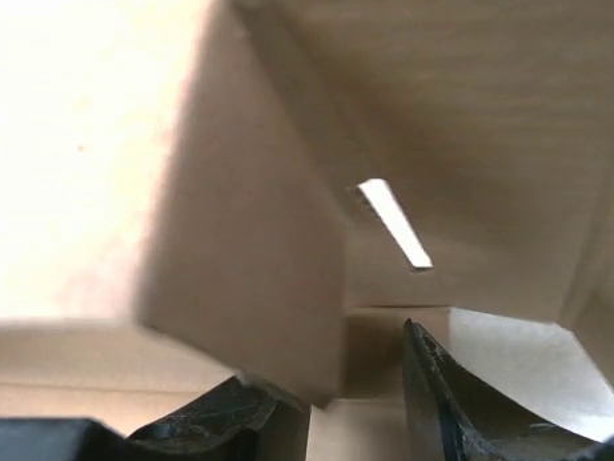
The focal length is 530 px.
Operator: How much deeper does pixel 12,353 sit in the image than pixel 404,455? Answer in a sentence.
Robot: From the camera, pixel 12,353 is more distant than pixel 404,455 by 6.5 centimeters.
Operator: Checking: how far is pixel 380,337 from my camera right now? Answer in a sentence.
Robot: Pixel 380,337 appears at a camera distance of 15.4 centimeters.
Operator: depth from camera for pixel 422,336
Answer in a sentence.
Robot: Measured from the camera, pixel 422,336 is 12.7 centimeters away.
